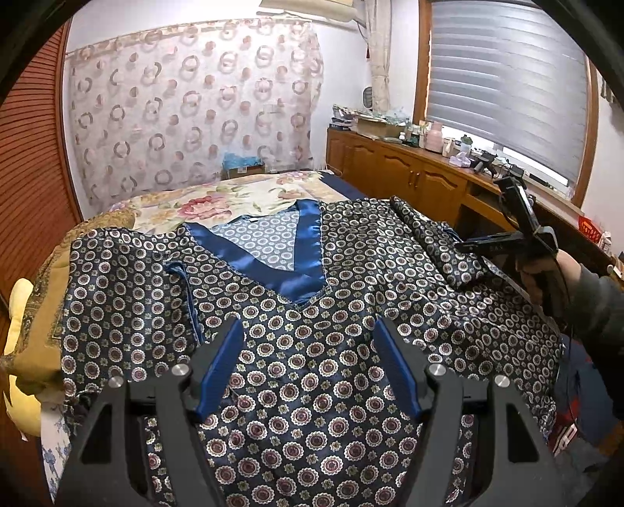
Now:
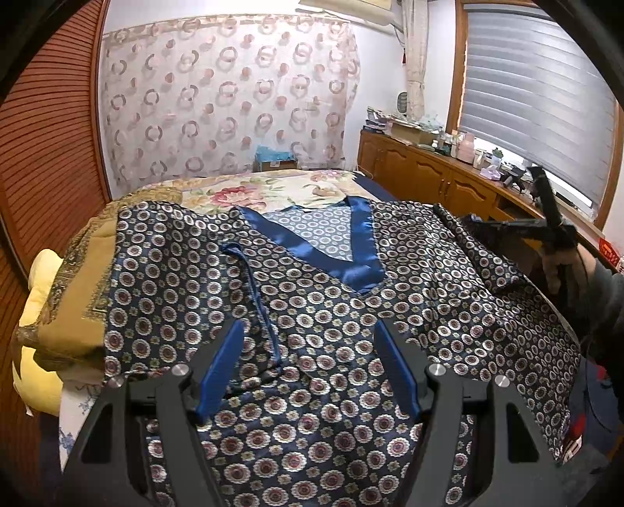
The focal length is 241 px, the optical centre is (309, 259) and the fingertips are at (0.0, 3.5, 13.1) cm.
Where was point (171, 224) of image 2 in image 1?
[116, 249]
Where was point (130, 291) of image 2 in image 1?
[80, 319]
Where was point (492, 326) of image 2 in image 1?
[448, 328]
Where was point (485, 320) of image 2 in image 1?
[441, 322]
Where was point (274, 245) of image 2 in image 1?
[216, 259]
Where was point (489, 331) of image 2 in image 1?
[446, 334]
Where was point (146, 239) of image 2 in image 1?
[94, 267]
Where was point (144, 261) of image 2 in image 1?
[92, 289]
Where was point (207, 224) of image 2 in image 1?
[155, 244]
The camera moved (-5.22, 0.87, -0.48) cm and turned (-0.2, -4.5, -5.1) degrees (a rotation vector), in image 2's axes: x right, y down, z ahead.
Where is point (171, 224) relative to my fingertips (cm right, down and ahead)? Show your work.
Same point in image 1: (116, 249)
Lens distortion: too large to triangulate
Depth: about 24.6 cm
Right of the camera: about -16.2 cm
Down from the camera: about -4.1 cm
From the fingertips = (right, down, depth) - fingertips = (-16.2, -4.1, 24.6) - (0.0, 3.5, 13.1) = (-16.2, -7.6, 11.5) cm
Between the fingers? no
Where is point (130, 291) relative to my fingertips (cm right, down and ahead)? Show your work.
Same point in image 1: (80, 319)
Lens distortion: too large to triangulate
Depth: about 16.1 cm
Right of the camera: about -15.1 cm
Down from the camera: about 2.8 cm
From the fingertips = (right, down, depth) - fingertips = (-15.1, 2.8, 16.1) - (0.0, 3.5, 13.1) = (-15.1, -0.7, 3.0) cm
Between the fingers? no
